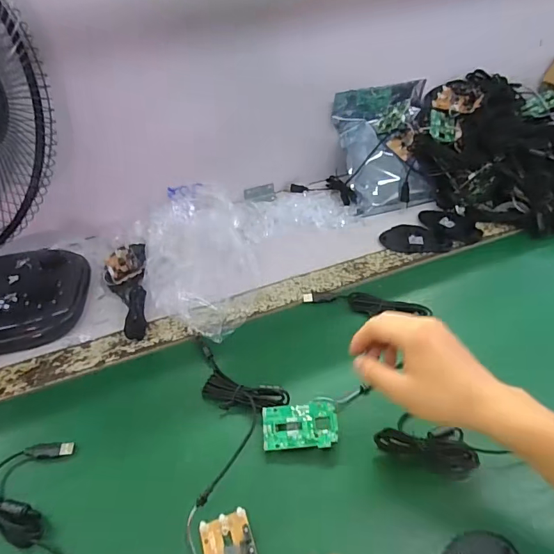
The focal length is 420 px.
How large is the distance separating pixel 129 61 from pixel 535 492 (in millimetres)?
841

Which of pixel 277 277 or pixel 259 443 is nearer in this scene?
pixel 259 443

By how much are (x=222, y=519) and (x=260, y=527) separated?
0.164 ft

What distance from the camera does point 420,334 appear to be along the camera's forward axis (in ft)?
1.212

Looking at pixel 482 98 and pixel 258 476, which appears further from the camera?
pixel 482 98

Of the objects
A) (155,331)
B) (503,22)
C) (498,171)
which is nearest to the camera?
(155,331)

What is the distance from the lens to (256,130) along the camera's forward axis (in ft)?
3.197

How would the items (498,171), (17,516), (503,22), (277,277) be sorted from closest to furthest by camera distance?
(17,516) < (277,277) < (498,171) < (503,22)

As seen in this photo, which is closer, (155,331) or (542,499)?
(542,499)

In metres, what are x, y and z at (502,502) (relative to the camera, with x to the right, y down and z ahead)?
(0.217, 0.217, 0.409)

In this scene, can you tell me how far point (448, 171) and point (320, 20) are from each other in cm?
44.0

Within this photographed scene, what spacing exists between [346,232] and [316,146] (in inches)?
15.74

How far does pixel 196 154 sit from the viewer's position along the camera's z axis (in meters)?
0.915

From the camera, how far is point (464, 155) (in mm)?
743

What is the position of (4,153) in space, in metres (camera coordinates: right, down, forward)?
(-0.354, -0.161, 0.551)

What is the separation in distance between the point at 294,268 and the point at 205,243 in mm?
151

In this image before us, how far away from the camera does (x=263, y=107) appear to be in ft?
3.137

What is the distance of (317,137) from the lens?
1.032 m

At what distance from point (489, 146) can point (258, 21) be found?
51.5cm

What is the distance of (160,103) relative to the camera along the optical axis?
2.698ft

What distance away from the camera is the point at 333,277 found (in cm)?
64.1

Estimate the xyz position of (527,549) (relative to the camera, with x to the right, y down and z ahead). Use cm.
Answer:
(22.6, 24.6, 38.3)

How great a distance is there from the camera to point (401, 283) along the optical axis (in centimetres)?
64.1
